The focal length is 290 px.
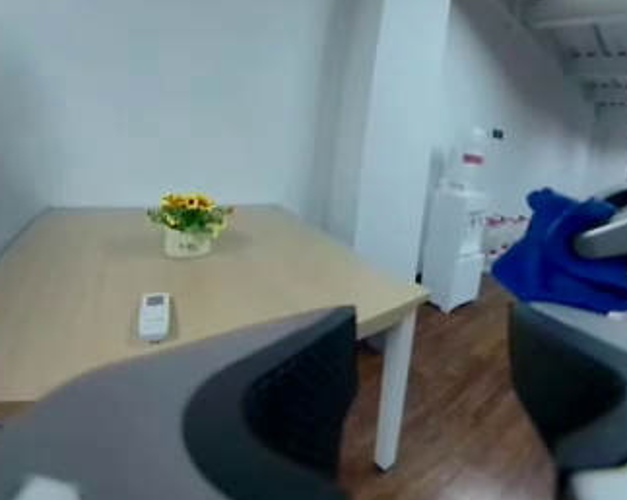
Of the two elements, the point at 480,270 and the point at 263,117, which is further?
the point at 480,270

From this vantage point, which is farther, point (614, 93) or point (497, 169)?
point (614, 93)

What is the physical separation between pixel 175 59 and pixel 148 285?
90.2 centimetres

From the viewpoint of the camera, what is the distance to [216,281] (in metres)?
0.713

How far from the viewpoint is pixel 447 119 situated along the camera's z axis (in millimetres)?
1811

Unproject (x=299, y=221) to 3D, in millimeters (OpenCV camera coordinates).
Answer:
(-55, -108, 1190)

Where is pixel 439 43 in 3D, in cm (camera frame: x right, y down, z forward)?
(64.1, -112.4, 122.6)

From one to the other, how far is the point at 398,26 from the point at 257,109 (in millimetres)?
805

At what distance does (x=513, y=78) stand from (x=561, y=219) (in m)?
2.989

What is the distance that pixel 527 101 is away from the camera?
2.259 meters

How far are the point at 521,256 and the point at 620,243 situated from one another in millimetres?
81

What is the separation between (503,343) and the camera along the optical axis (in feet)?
4.693

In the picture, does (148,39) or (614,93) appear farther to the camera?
(614,93)

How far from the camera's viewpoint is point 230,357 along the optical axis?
89 mm

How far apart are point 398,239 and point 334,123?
726 mm

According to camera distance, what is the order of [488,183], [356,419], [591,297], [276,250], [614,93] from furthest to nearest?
1. [614,93]
2. [488,183]
3. [356,419]
4. [276,250]
5. [591,297]

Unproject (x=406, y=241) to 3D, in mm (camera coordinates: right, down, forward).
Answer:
(517, -36, 1621)

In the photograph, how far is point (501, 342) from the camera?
1.445 m

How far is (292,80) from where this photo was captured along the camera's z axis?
4.116ft

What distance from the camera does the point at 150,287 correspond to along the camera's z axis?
65.3 cm

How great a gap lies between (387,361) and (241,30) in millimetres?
1350

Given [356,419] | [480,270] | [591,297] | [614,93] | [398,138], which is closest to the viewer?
[591,297]

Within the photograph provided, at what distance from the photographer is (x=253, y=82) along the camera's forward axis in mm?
1188
